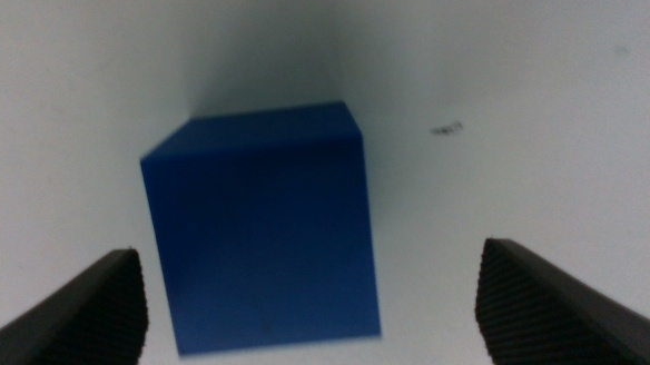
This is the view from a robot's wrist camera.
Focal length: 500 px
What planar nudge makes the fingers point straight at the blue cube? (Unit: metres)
Shift it 0.013 m left and 0.014 m up.
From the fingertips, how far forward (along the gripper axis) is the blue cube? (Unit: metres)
About 0.009 m, forward only.
